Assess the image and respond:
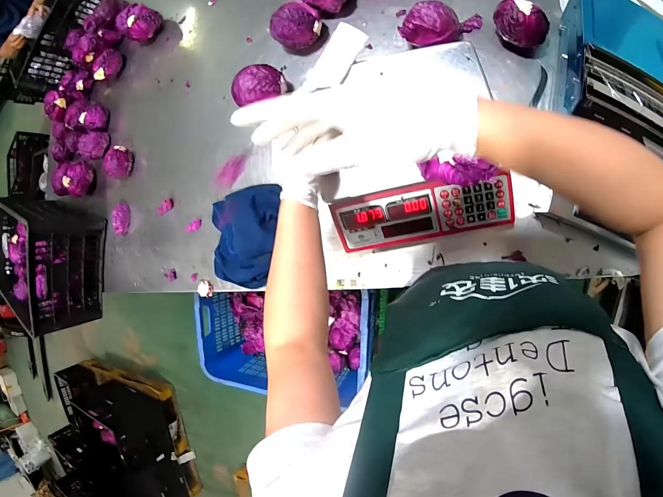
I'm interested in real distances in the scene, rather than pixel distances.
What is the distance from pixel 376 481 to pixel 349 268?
0.447 metres

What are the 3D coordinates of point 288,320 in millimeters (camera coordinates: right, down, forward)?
(-50, 84, 378)

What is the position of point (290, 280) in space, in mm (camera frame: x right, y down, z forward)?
(-50, 38, 399)

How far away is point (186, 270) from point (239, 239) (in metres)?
0.210

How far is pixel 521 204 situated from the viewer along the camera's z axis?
503 millimetres

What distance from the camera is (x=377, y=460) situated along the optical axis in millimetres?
198

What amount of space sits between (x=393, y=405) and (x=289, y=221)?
0.267m

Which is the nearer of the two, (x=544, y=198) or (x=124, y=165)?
(x=544, y=198)

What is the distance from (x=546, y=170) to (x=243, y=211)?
1.842 feet

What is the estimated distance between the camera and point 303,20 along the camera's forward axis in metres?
0.526

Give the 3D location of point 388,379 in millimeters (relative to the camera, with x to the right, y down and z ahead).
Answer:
(47, 107, 253)

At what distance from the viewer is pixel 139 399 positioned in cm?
165.5

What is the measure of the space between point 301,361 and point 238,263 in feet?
1.254

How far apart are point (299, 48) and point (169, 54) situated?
42.5 cm

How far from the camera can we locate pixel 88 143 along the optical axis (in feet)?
2.500

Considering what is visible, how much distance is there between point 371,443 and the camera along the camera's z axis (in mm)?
212

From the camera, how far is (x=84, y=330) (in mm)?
2082

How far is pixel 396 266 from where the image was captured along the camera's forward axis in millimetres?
590

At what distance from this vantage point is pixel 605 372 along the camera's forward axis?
15.9cm
